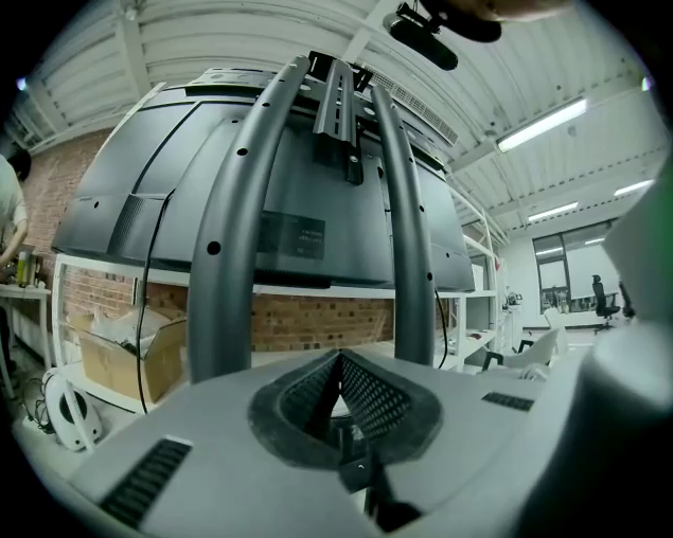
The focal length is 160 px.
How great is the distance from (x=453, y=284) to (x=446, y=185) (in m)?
0.453

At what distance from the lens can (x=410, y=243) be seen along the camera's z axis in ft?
0.600

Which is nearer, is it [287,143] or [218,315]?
[218,315]

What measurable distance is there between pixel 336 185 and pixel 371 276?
0.532 feet

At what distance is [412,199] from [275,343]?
1123mm

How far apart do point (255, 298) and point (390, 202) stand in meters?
1.017

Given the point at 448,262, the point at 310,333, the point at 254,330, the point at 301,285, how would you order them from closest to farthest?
the point at 301,285, the point at 448,262, the point at 254,330, the point at 310,333

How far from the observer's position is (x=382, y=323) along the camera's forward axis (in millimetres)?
1355

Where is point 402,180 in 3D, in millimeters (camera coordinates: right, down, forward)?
(93, -126, 201)

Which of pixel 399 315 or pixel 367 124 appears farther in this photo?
pixel 367 124

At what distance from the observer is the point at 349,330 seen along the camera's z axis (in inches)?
48.22

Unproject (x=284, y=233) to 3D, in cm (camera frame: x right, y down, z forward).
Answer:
(-6.7, -4.6, 19.9)

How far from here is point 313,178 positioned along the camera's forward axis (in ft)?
0.784

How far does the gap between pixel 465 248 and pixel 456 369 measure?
2.714 ft

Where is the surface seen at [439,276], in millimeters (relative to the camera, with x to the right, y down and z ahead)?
(220, 17, 309)

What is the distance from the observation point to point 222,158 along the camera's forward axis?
0.187 m

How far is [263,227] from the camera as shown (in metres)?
0.191

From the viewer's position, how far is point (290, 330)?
1.046 m

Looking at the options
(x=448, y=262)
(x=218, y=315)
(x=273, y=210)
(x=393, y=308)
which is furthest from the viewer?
(x=393, y=308)

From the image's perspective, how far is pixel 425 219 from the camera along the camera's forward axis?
0.188 m

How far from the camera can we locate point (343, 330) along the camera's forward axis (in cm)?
120.7

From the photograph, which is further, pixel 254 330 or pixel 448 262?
pixel 254 330

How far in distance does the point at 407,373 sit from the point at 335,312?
3.825ft
